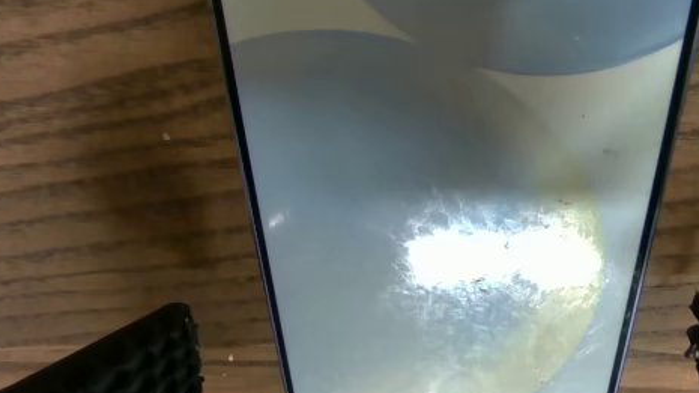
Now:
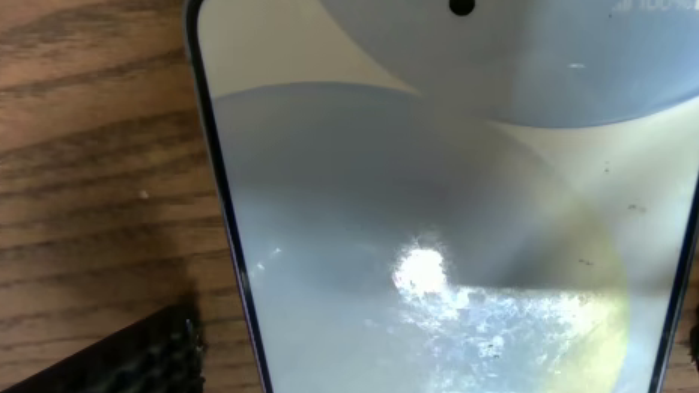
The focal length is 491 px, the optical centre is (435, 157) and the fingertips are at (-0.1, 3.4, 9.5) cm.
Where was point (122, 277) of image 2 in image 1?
[144, 216]
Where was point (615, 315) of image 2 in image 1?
[591, 253]
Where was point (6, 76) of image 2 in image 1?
[45, 24]
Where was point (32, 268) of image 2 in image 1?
[64, 205]
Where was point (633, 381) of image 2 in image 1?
[608, 317]
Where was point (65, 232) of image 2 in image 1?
[94, 171]
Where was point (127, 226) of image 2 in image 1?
[150, 166]
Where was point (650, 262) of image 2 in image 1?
[623, 202]
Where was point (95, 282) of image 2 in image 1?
[120, 219]
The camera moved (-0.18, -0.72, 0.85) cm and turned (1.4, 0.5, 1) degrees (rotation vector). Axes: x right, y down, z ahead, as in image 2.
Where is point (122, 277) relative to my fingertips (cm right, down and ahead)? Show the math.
Match in image 1: (144, 216)
Lens distortion: small
Without the rotation = (144, 216) rotated by (-1.4, -0.5, -1) degrees = (138, 234)
Disparity in y = 234 − 277 = -43 px
Pixels from centre = 234 − 157 = 77 px
Depth = (focal length × move down − pixels from centre × move ahead) / disparity = (491 × (-0.72) − 77 × 0.85) / (-43) = (-353.52 − 65.45) / (-43) = -418.97 / (-43) = 9.7 cm
Right of the camera = (x − centre x) × depth / focal length = (122 − 435) × 9.7 / 491 = -6.2 cm
Down from the camera = (y − centre y) × depth / focal length = (277 − 157) × 9.7 / 491 = 2.4 cm
Offset = (right, down, depth) − fingertips = (-6.2, 2.4, 9.7) − (-0.1, 3.4, 9.5) = (-6.1, -1.0, 0.2) cm
Is that point where the fingertips would close? no
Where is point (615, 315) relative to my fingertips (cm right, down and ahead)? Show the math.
Match in image 1: (591, 253)
Lens distortion: small
Without the rotation = (591, 253) rotated by (-1.4, -0.5, -1) degrees = (589, 263)
Disparity in y = 263 − 315 = -52 px
Pixels from centre = 263 − 157 = 106 px
Depth = (focal length × move down − pixels from centre × move ahead) / disparity = (491 × (-0.72) − 106 × 0.85) / (-52) = (-353.52 − 90.1) / (-52) = -443.62 / (-52) = 8.5 cm
Right of the camera = (x − centre x) × depth / focal length = (615 − 435) × 8.5 / 491 = 3.1 cm
Down from the camera = (y − centre y) × depth / focal length = (315 − 157) × 8.5 / 491 = 2.7 cm
Offset = (right, down, depth) − fingertips = (3.1, 2.7, 8.5) − (-0.1, 3.4, 9.5) = (3.2, -0.7, -1.0) cm
Is that point where the fingertips would close? maybe
